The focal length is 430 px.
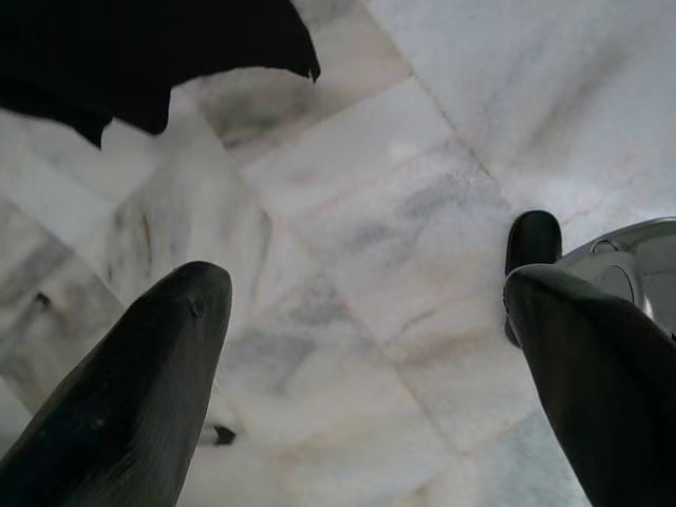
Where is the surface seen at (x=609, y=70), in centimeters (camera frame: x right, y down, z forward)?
(36.4, -25.1, 58.4)

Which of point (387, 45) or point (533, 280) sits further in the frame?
point (387, 45)

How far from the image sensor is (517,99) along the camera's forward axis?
0.609 metres

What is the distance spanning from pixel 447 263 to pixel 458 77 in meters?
0.273

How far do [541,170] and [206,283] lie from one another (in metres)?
0.615

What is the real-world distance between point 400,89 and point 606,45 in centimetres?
28.2

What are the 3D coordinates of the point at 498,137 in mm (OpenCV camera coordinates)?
(223, -167, 615)

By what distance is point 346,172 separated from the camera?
66.6cm

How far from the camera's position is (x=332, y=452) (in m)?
0.692

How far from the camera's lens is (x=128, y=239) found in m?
0.776

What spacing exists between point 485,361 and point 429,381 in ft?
0.290

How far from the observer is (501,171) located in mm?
616

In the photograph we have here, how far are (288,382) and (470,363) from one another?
11.39 inches

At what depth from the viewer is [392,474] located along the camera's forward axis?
67.2cm

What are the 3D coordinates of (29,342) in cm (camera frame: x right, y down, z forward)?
(-62.3, 17.6, 84.7)

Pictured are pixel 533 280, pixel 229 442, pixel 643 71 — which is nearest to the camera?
pixel 533 280

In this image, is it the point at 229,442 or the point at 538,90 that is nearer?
the point at 538,90

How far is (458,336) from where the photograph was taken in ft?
2.097

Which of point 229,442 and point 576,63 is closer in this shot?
point 576,63

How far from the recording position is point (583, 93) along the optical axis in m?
0.591

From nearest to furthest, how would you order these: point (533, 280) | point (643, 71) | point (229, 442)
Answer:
point (533, 280) → point (643, 71) → point (229, 442)

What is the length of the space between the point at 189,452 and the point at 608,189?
0.656 meters

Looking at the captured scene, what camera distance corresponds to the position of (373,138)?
65.5cm
